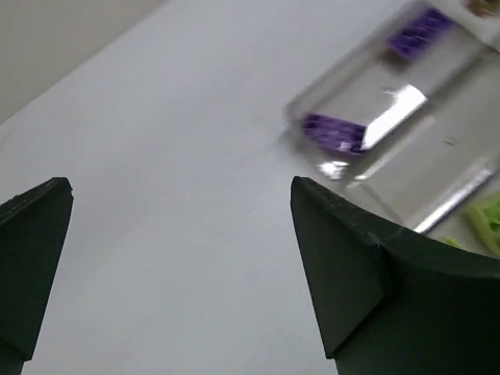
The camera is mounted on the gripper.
1. Depth estimate for the curved purple brick seen at (430, 25), please. Measure in mm. Number only.
446
2. Relative to the gripper, how far over to the left or right is the curved purple brick seen at (430, 25) (mm)?
right: 269
3. How far must the end effector move forward until its tips are level with the lime-green studded brick seen at (497, 219) (mm)? Number only.
87
